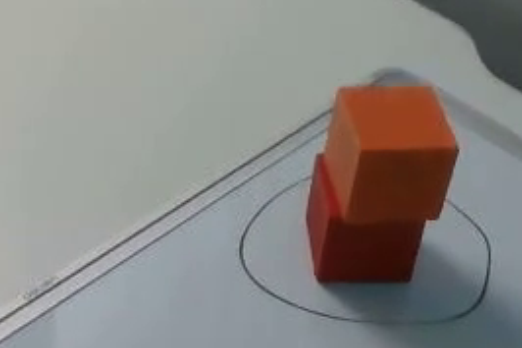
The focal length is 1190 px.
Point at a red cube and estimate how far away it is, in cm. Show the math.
Pixel: (360, 242)
Edges: (306, 215), (420, 238)
Size in the image = √((420 − 306)² + (238 − 215)²) = 116 px
Real size ≈ 6.2 cm
Depth = focal length × real size ÷ size in the image = 1190 × 6.2 ÷ 116 = 63.6 cm
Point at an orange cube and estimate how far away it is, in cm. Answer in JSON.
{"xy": [393, 154], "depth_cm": 56.6}
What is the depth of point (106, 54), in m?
0.780
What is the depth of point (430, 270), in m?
0.644
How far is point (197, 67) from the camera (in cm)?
77.4
